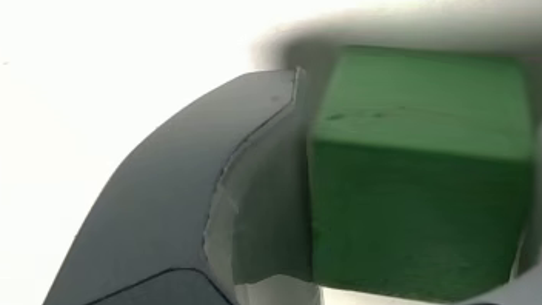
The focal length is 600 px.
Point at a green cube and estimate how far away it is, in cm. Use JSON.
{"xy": [421, 134], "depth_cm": 10.6}
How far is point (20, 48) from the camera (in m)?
0.162
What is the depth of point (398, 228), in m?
0.112
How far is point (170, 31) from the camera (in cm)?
14.9
